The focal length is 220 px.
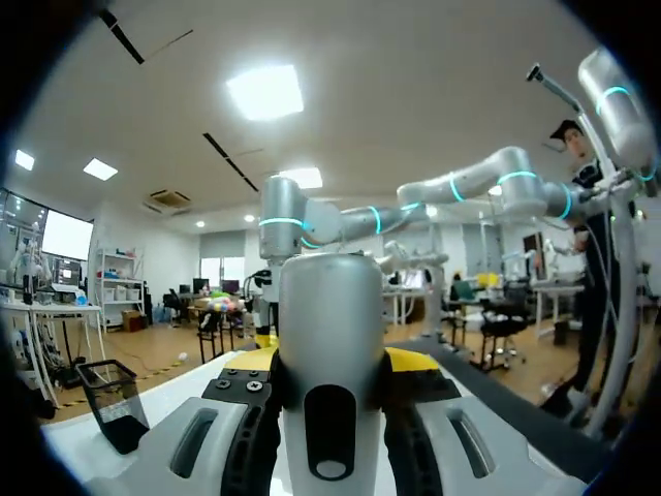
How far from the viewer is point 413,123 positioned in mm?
2010

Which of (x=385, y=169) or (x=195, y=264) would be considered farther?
(x=195, y=264)

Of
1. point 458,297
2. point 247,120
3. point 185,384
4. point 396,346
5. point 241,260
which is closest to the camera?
point 185,384

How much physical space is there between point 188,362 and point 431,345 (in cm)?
273.4

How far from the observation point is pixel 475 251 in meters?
4.428

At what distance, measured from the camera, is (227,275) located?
4.974 m

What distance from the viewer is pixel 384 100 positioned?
1711 millimetres

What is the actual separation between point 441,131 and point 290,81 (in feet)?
5.847

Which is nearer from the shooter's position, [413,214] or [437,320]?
[413,214]

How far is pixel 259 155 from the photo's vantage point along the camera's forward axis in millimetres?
2547

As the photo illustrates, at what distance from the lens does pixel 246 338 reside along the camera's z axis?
3.587m

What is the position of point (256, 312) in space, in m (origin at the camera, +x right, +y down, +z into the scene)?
(-0.175, 0.126, 0.453)

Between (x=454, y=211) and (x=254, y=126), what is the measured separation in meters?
4.272

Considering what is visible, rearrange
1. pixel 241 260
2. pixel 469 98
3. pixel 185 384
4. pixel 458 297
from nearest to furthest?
pixel 185 384, pixel 469 98, pixel 458 297, pixel 241 260

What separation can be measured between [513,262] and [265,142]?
5.458 meters

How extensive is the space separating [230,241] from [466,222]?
5764 millimetres

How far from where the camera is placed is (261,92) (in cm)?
142.0

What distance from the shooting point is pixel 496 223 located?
13.675ft

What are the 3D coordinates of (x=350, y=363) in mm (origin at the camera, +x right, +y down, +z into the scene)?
(6, 41, 76)

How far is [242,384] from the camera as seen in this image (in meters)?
0.067

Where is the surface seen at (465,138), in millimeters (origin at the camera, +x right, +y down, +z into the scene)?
(1632, -1470, 2116)

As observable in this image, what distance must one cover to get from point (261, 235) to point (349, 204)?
152.57 inches

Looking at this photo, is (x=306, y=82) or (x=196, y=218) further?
(x=196, y=218)
